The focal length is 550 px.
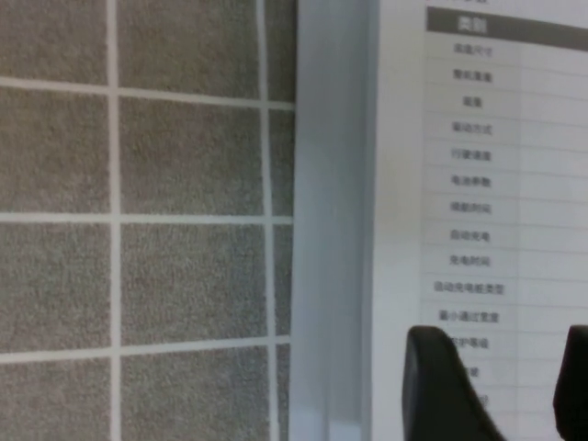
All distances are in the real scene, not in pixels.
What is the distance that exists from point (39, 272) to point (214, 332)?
54mm

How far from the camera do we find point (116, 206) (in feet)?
0.56

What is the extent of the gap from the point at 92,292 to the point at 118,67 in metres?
0.07

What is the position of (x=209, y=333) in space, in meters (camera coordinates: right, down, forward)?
(-0.025, 0.034, 0.176)

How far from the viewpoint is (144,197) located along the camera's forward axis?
6.77 inches

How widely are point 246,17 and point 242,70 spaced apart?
0.061 ft

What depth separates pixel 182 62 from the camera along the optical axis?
18.0 centimetres

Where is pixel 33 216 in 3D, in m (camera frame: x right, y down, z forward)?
(-0.074, -0.003, 0.162)

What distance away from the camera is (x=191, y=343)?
6.85 inches

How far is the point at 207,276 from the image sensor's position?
17.6 cm

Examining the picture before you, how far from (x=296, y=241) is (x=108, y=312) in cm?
6.2

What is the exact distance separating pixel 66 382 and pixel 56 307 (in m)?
0.02

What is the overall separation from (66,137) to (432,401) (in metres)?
0.13

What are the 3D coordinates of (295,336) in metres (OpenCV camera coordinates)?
(0.002, 0.036, 0.183)

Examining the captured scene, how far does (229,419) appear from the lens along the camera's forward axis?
176 millimetres

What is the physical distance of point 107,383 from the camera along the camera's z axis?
0.545ft

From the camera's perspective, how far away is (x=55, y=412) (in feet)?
0.53

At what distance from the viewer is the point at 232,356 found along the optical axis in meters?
0.18
